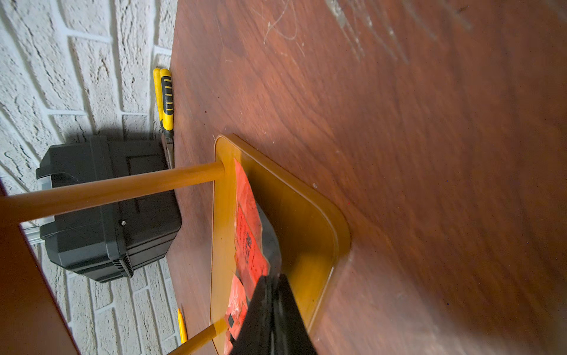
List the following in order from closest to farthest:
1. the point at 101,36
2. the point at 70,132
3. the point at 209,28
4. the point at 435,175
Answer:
the point at 435,175, the point at 209,28, the point at 101,36, the point at 70,132

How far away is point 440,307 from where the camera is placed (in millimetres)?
71

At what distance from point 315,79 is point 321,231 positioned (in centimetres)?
6.9

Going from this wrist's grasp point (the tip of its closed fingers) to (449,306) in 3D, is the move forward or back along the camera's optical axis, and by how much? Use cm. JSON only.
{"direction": "back", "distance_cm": 2.7}

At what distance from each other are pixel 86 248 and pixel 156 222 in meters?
0.10

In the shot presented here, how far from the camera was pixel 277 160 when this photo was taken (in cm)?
12.8

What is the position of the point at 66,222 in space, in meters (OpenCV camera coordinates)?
(-0.310, 0.068, 0.296)

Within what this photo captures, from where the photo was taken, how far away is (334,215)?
9.3cm

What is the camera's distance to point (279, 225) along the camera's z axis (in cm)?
12.1

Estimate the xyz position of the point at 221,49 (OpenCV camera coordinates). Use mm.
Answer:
(-44, -95, 163)

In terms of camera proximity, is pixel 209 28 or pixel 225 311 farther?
pixel 225 311

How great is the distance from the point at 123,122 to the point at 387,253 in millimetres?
472

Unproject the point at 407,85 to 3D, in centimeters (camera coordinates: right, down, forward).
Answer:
(4.6, -2.8, 6.8)

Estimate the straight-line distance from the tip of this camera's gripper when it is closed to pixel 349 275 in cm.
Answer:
3.7

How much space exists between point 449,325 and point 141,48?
39.8 cm

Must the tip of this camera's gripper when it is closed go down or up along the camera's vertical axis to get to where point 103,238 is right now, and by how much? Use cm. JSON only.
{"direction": "down", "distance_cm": 4.2}

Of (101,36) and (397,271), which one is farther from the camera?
(101,36)

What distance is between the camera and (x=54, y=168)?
0.32 metres

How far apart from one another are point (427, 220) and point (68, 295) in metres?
0.88

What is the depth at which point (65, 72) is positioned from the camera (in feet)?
0.90

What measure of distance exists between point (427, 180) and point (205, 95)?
199 mm

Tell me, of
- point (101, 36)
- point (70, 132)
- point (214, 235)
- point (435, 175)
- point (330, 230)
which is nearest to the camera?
point (435, 175)

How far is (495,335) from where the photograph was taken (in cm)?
6.1

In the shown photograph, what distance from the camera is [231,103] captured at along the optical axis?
16.3 centimetres

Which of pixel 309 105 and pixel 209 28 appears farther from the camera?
pixel 209 28

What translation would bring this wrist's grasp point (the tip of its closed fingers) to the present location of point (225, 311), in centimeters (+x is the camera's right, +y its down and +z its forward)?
(-5.6, 9.5, 13.1)

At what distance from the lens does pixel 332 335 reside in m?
0.11
